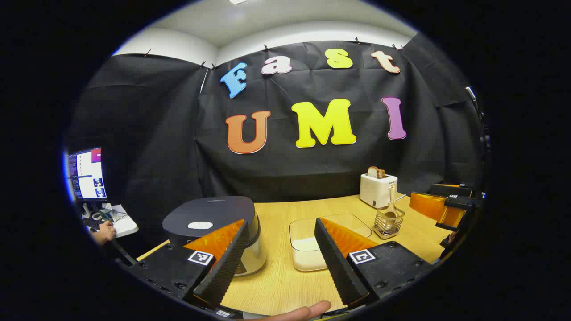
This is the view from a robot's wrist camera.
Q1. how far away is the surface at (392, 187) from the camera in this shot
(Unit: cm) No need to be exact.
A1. About 35cm from the camera.

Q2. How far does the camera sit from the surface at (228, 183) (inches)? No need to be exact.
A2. The depth is 33in.

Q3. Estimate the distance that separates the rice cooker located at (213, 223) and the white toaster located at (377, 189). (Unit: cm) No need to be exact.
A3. About 59cm, straight-line.

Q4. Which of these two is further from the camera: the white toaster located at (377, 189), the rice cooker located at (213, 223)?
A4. The white toaster, I'd say.

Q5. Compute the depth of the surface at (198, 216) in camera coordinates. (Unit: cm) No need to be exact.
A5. Close to 23cm.

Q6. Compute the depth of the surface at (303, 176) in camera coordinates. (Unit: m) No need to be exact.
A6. Roughly 0.76m.

